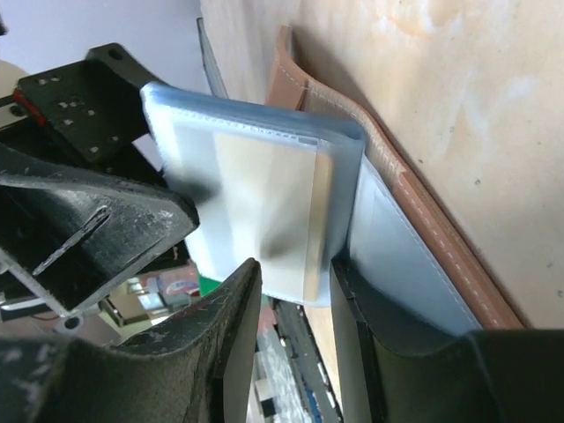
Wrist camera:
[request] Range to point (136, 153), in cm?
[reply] 22.2 cm.
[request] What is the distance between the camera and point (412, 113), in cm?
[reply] 8.2 cm.
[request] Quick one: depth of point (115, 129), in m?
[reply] 0.211 m.
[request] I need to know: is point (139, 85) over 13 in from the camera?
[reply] No.
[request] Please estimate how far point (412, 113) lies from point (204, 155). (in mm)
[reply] 67 mm.
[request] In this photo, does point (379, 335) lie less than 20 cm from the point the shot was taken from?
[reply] Yes.
